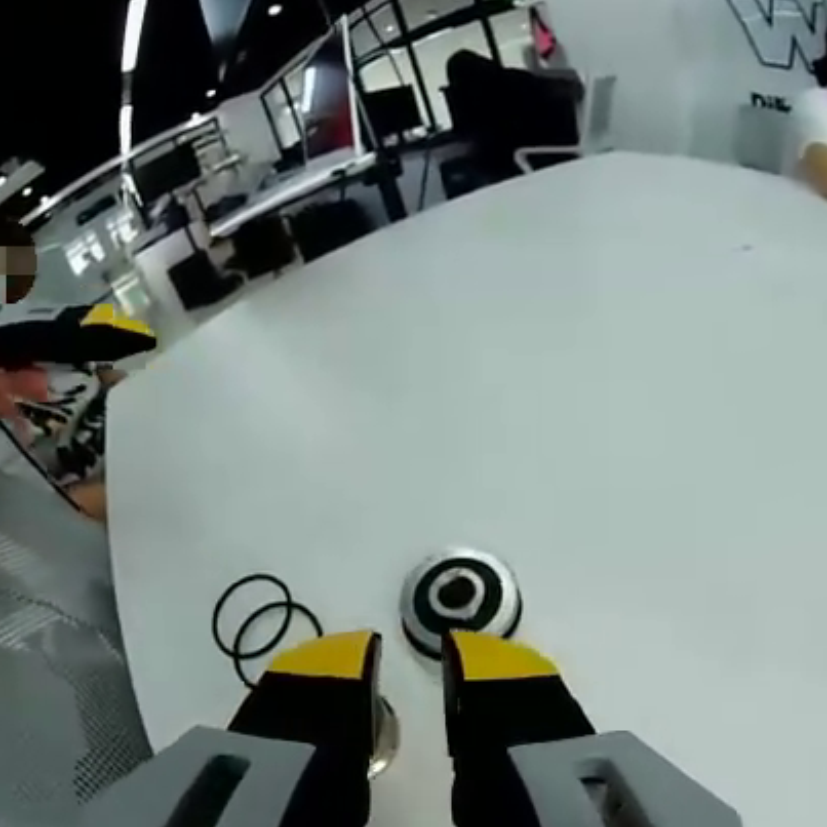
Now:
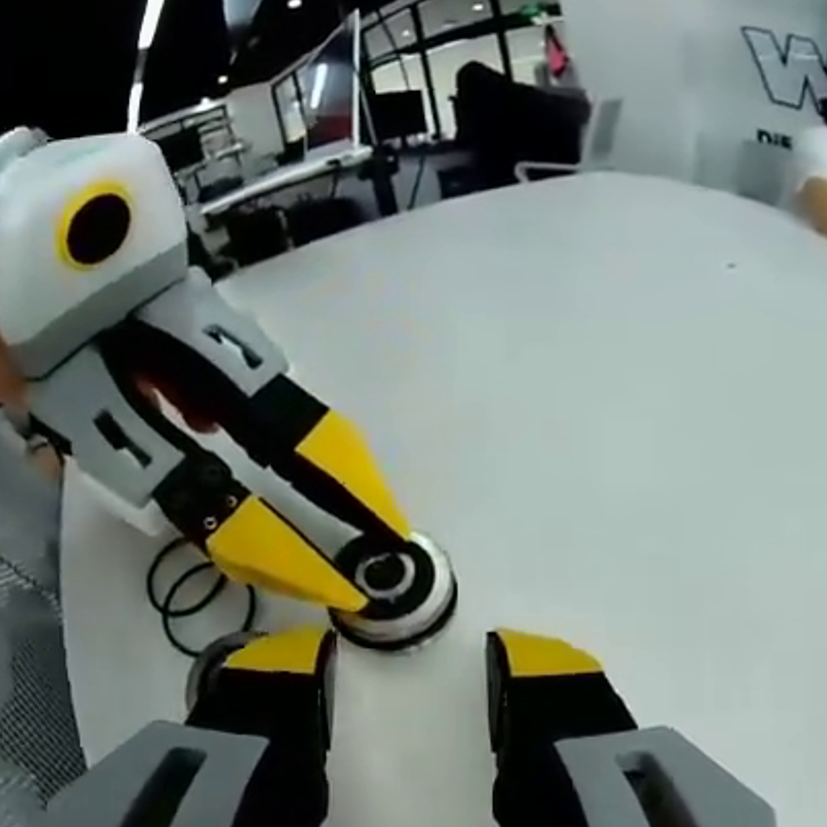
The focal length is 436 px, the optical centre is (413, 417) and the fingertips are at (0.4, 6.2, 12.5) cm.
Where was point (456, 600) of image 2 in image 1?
[520, 612]
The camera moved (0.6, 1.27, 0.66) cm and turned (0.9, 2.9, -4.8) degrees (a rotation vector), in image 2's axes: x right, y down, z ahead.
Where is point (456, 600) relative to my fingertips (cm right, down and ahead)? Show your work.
Match in image 1: (520, 612)
Lens distortion: too large to triangulate
Depth ≈ 13.2 cm
Right of the camera ≈ 1.4 cm
Down from the camera ≈ 5.9 cm
Offset = (right, down, depth) − fingertips = (1.4, 5.9, 13.2) − (0.4, 6.2, 12.5) = (1.0, -0.3, 0.7) cm
Would the fingertips close on that exact spot? maybe
